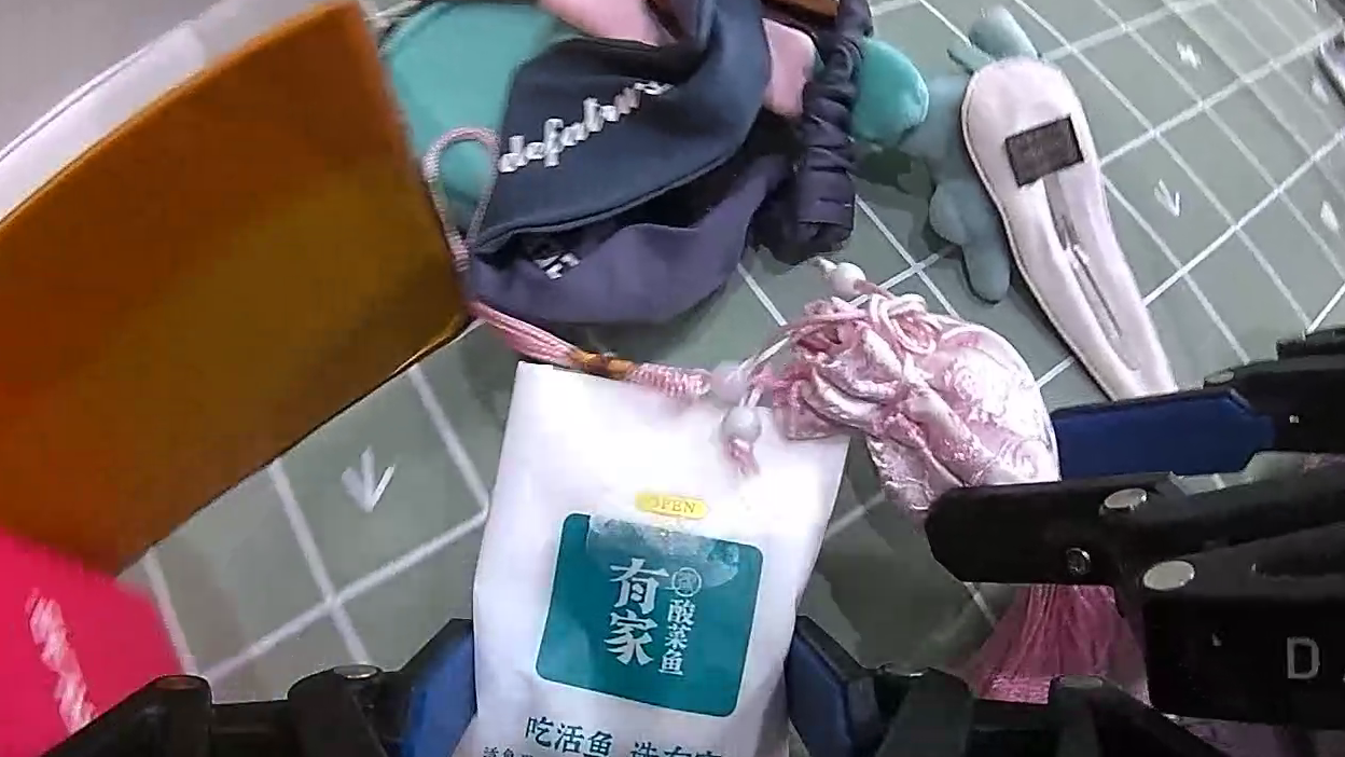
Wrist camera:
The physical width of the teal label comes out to 0.035 m.
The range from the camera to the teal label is 0.136 m.
